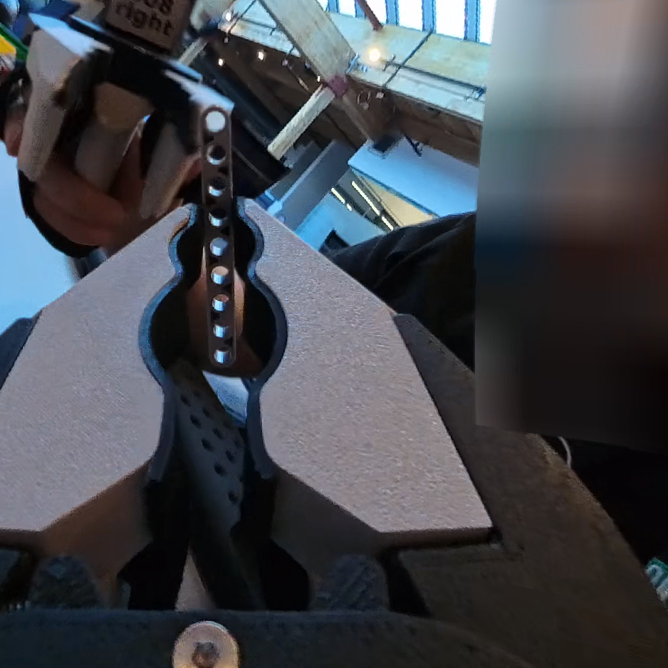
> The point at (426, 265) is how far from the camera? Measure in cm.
45.2 cm.
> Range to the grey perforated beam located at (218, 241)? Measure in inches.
5.0 in.
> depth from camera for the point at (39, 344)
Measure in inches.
3.3 in.
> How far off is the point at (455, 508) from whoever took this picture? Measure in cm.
7.4 cm.
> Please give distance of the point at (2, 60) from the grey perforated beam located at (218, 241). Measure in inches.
11.1 in.
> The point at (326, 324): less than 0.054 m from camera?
No.
